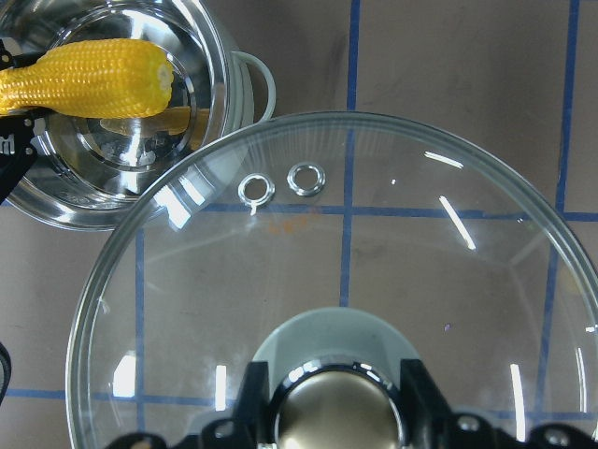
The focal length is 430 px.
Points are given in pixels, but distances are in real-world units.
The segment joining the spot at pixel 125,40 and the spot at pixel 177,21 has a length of 11cm.
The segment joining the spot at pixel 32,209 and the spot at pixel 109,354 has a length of 23cm.
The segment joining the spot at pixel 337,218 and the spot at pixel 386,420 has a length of 36cm.
